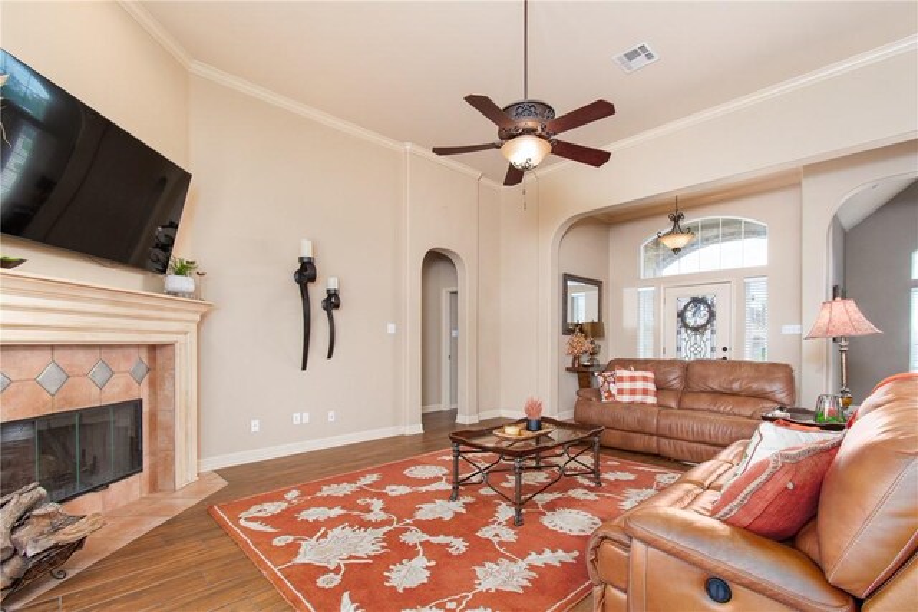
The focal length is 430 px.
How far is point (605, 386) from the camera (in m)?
4.76
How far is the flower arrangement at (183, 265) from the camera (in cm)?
341.4
